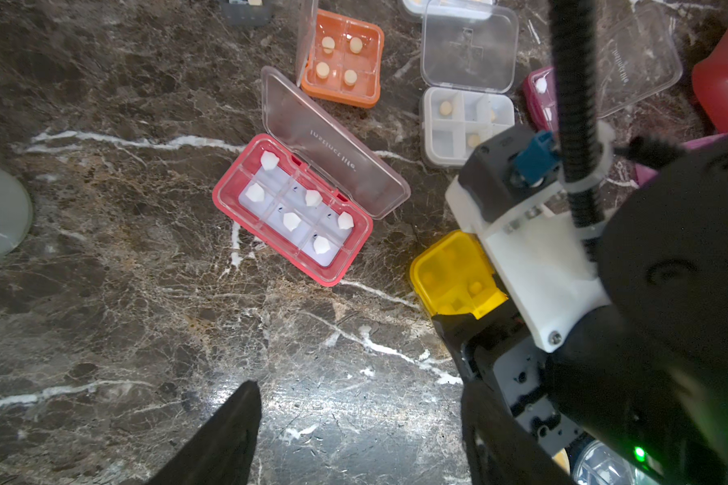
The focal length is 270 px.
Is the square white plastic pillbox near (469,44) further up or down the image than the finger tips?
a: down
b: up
b: up
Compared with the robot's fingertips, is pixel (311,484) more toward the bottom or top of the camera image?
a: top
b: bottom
b: bottom
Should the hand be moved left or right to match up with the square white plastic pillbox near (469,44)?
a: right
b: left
a: right
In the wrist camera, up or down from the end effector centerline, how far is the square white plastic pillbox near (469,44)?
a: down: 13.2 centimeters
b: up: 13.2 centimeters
b: up: 13.2 centimeters
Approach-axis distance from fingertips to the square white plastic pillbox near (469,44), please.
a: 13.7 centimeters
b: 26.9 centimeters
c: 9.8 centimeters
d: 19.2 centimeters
b: 26.9 centimeters
